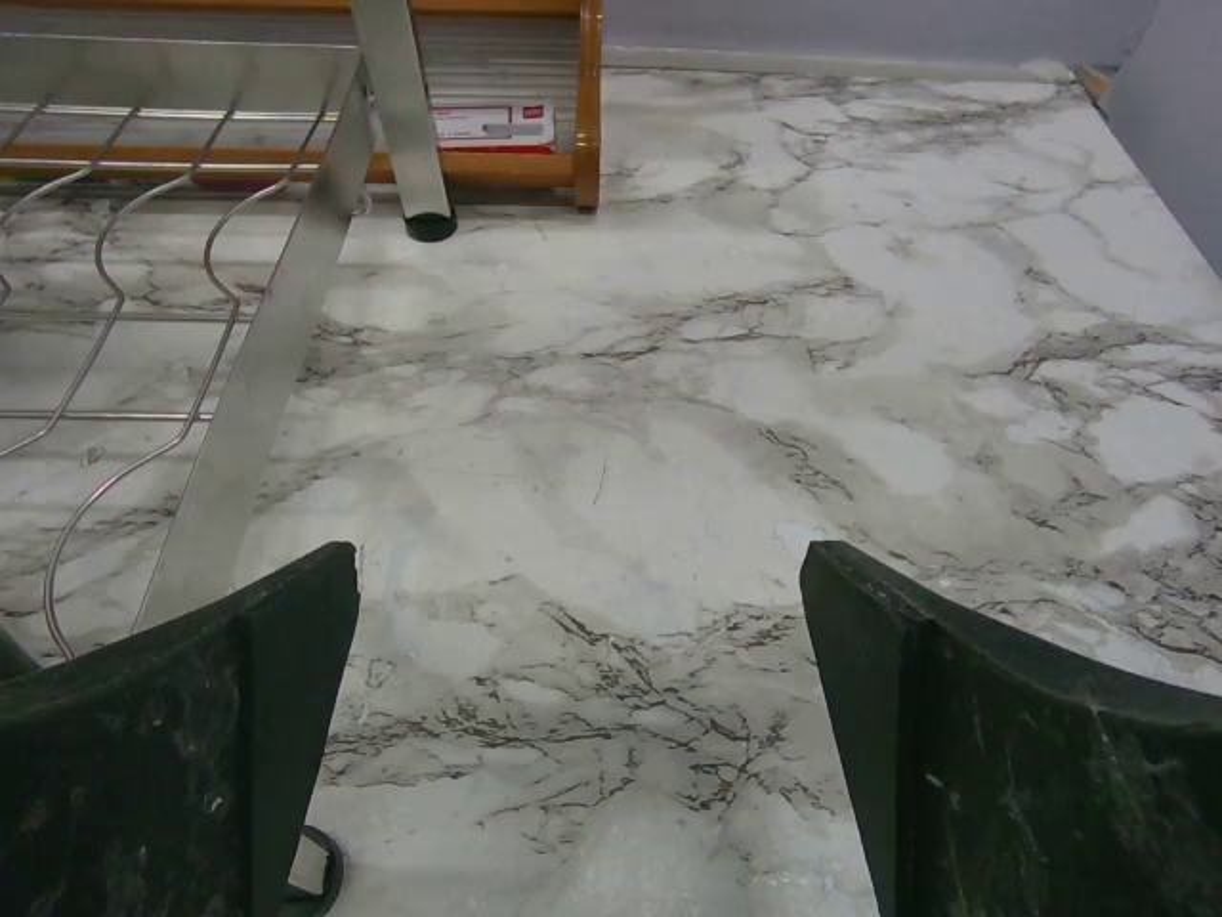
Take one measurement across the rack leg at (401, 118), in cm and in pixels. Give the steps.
Physical size ~ 2.0 cm
Edges: (383, 123), (431, 112)
Size in the image = sqrt((431 - 383)**2 + (123 - 112)**2) = 49 px
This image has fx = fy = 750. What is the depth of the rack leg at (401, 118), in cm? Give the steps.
Depth = focal length * physical size / size in the image = 750 * 2.0 / 49 = 30.6 cm
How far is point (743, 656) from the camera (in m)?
0.223
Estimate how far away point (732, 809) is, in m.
0.197
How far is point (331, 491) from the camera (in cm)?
25.3
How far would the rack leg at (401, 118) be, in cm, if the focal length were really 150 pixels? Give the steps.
Depth = focal length * physical size / size in the image = 150 * 2.0 / 49 = 6.1 cm
